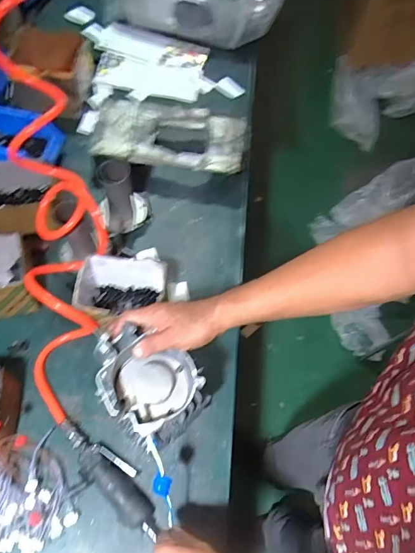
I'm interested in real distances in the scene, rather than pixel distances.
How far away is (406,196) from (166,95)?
1207 millimetres

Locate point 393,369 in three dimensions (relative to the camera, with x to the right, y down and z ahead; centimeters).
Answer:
(17.5, 9.0, 38.9)

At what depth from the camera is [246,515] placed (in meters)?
1.227

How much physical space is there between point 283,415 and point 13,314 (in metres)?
1.023

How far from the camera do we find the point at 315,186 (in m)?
2.231

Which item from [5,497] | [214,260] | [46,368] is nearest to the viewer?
[5,497]

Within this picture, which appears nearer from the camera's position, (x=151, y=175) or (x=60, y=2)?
(x=151, y=175)

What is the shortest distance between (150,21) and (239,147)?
447 millimetres

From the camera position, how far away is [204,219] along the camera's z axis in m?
0.910

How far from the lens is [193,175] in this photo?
3.030 ft

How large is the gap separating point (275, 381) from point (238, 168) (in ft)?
2.696

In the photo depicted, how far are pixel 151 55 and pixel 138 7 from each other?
10.6 cm

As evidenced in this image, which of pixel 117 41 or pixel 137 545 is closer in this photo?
pixel 137 545

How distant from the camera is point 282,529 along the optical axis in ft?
3.180

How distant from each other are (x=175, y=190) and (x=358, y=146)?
1.604 metres

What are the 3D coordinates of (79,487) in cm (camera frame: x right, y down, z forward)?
(-20.6, 33.9, 60.1)

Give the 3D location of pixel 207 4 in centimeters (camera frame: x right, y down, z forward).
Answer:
(-0.6, -61.6, 110.2)

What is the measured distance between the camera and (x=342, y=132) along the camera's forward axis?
7.428 feet

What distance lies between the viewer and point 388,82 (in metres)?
2.274

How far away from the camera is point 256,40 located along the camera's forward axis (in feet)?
4.025

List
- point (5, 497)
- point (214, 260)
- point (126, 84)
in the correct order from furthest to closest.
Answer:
point (126, 84) → point (214, 260) → point (5, 497)

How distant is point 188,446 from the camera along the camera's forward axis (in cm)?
64.9

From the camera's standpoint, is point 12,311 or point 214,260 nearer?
point 12,311
